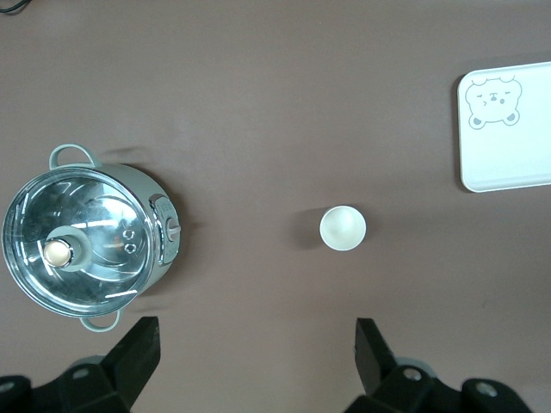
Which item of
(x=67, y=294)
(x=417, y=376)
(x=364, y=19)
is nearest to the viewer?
(x=417, y=376)

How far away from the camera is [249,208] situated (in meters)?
0.646

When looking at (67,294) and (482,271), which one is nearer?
(67,294)

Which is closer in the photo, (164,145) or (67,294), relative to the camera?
(67,294)

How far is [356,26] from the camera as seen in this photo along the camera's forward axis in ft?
1.965

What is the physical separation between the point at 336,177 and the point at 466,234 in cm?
27.9

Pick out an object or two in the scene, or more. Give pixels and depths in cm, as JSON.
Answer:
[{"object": "tray", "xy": [516, 156], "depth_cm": 62.2}]

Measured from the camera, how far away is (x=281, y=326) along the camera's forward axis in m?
0.678

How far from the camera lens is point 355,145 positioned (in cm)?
62.7

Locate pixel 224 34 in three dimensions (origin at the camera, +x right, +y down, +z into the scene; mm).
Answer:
(-98, -320, 604)

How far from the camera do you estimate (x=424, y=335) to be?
2.217 feet

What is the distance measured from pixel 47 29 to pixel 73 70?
0.272 ft

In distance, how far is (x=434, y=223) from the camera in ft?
2.116

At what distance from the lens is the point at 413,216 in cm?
64.4

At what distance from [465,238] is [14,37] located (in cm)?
92.9

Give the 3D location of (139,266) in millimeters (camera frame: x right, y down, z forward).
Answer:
(-243, 99, 585)

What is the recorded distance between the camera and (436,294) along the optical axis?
2.178ft

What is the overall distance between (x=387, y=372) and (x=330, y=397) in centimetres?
68.0
